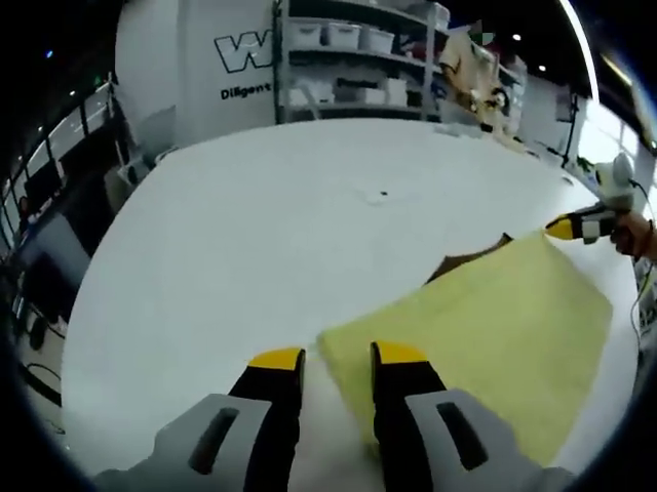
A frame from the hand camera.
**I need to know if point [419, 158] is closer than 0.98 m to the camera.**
Yes

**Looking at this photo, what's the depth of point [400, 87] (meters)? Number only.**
1.768

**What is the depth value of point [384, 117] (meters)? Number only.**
2.378

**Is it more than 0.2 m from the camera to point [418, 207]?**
Yes

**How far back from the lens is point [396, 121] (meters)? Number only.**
0.785

